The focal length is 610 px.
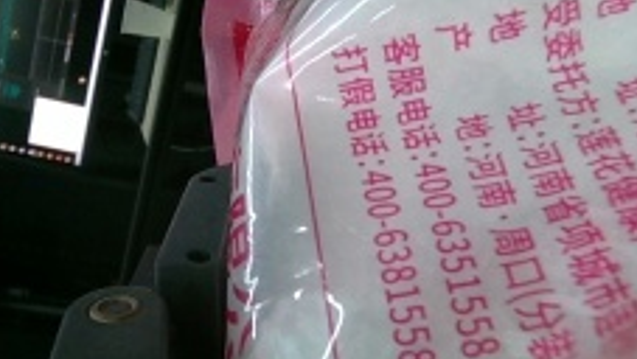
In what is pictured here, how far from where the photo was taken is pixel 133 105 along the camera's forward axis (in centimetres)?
156.3

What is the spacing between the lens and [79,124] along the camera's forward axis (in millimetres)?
1654

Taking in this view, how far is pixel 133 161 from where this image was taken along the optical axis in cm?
170.8

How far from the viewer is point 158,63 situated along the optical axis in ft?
4.139

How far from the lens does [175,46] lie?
1.169 m

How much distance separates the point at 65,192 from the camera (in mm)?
1836

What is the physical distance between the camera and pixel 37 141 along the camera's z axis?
5.393 feet

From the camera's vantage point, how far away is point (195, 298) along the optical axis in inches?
3.33
